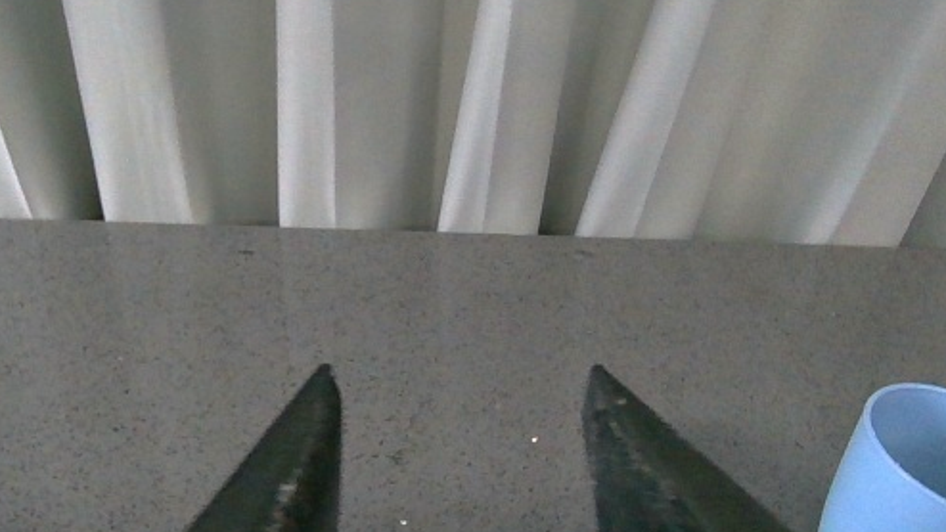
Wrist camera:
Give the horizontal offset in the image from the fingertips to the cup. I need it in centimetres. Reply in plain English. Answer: To be in line with the cup, the fingertips should slide 20.9 cm right.
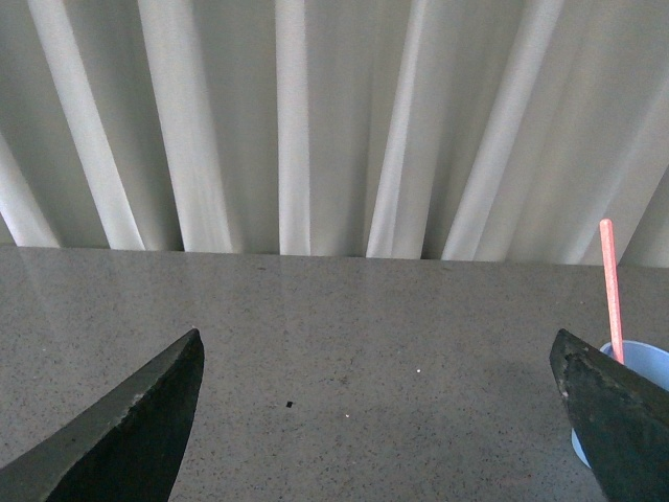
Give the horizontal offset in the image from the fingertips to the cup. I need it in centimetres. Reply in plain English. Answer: To be in line with the cup, the fingertips should slide 25.3 cm right.
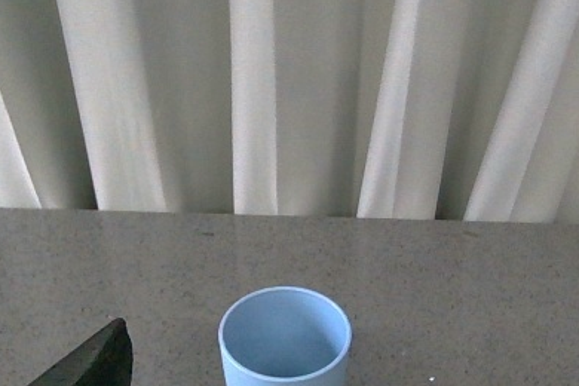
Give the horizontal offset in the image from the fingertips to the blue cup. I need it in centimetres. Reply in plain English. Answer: To be in line with the blue cup, the fingertips should slide 3.1 cm left.
